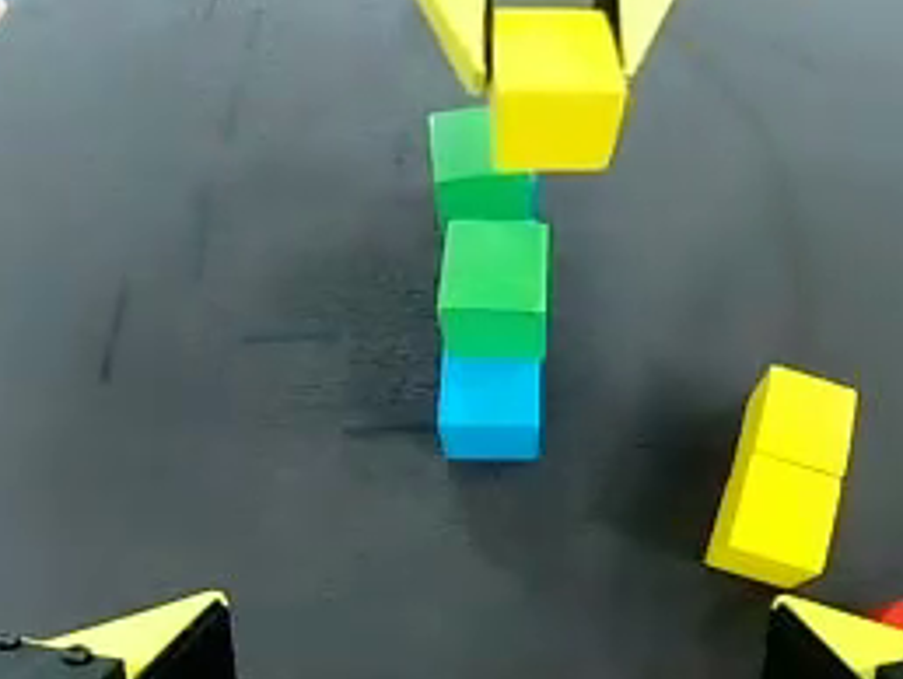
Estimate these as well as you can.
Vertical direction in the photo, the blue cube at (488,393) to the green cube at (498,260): up.
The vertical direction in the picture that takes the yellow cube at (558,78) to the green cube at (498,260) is down.
